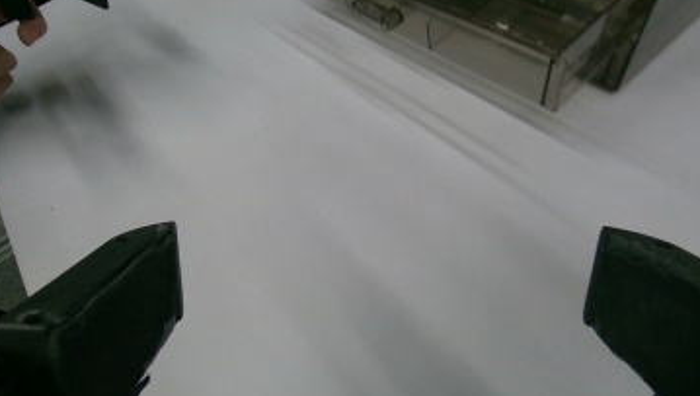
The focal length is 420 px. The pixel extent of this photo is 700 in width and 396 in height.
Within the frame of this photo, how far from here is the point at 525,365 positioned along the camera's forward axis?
0.571 feet

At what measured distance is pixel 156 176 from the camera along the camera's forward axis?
0.903 ft

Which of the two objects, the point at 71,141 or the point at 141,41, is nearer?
the point at 71,141

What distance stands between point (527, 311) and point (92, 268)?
17.2 cm

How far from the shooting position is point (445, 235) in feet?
0.699

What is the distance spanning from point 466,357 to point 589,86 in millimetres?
173

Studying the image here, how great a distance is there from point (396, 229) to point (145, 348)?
159 millimetres

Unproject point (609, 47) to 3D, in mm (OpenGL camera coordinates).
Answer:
(130, 75, -216)

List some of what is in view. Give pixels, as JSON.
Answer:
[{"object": "box", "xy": [511, 20]}]

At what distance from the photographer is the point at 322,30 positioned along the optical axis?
329mm

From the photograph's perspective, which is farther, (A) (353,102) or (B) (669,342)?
(A) (353,102)

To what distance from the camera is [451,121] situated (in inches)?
9.96

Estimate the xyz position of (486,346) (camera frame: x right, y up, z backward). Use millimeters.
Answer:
(58, -63, -181)

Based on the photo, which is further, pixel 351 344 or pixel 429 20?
pixel 429 20

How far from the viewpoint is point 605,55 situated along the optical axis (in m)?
0.220

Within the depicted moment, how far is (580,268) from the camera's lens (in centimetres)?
19.2

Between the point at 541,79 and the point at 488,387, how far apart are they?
139mm

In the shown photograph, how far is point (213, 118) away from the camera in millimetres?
297
